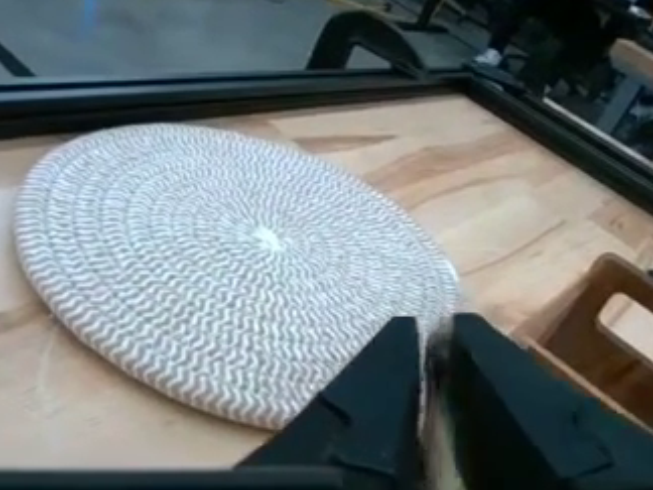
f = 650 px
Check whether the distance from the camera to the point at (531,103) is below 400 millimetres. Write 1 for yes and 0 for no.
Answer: 0
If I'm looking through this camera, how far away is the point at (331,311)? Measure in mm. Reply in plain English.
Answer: Seen from the camera, the point at (331,311) lies at a depth of 266 millimetres.
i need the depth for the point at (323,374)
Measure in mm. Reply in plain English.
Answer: The point at (323,374) appears at a camera distance of 236 millimetres.
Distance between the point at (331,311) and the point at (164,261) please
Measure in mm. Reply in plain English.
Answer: Between the point at (331,311) and the point at (164,261), the distance is 68 millimetres.
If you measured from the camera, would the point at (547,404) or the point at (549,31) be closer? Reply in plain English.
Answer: Depth-wise, of the point at (547,404) and the point at (549,31), the nearer is the point at (547,404).
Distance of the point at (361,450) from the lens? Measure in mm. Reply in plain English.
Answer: Seen from the camera, the point at (361,450) lies at a depth of 63 millimetres.
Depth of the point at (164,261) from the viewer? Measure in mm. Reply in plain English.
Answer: Relative to the camera, the point at (164,261) sits at a depth of 255 millimetres.
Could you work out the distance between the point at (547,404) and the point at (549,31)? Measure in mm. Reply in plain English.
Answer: Measured in 3D, the distance from the point at (547,404) to the point at (549,31) is 3606 millimetres.
